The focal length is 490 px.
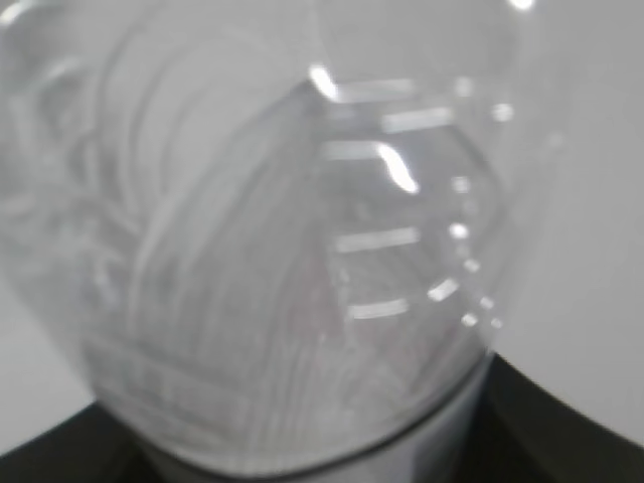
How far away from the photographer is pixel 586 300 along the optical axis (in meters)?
0.258

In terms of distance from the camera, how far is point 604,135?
0.985 feet

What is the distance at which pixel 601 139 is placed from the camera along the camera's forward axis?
299 mm

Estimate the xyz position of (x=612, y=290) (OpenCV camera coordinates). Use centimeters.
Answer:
(15.0, 3.5, 25.9)

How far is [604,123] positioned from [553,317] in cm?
13.2

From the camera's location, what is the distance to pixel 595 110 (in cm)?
30.8

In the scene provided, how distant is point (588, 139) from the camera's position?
0.981 feet

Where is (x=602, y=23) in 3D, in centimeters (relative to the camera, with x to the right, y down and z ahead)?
(18.9, -13.6, 33.9)

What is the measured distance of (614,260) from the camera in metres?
0.266

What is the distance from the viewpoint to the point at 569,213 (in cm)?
27.8

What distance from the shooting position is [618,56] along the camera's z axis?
326 mm
